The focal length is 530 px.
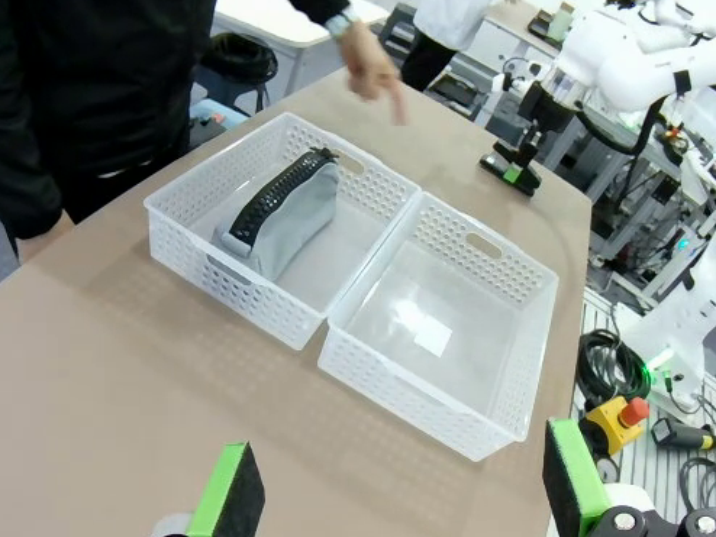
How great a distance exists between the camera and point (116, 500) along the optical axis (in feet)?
1.158

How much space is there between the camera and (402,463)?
18.61 inches

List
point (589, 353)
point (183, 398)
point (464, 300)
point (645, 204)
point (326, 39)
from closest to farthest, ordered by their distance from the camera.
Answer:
point (183, 398), point (464, 300), point (589, 353), point (326, 39), point (645, 204)

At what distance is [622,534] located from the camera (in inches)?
3.12

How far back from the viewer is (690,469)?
0.787 m

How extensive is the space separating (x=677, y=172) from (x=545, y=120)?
66.65 inches

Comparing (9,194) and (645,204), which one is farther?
(645,204)

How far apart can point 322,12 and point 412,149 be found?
0.301 m

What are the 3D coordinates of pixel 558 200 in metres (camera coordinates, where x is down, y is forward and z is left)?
(-0.138, 0.991, -0.399)

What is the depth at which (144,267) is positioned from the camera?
0.520 m

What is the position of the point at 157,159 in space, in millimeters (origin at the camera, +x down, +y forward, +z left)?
(-167, 747, 303)

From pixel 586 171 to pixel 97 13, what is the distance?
265.8cm

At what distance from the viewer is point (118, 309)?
0.475 meters

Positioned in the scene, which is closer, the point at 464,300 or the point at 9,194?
the point at 9,194

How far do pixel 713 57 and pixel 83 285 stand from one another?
35.57 inches

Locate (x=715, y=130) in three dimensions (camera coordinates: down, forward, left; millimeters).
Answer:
(-940, 2836, -2358)

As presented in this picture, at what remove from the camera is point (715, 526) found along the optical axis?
0.076 metres

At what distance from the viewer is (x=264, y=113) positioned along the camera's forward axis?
81.5 centimetres

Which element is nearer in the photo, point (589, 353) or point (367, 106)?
point (589, 353)

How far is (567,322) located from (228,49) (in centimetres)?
190.1

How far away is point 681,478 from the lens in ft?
2.504

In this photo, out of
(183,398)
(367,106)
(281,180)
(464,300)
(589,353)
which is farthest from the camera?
(367,106)

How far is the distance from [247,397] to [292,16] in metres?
1.086
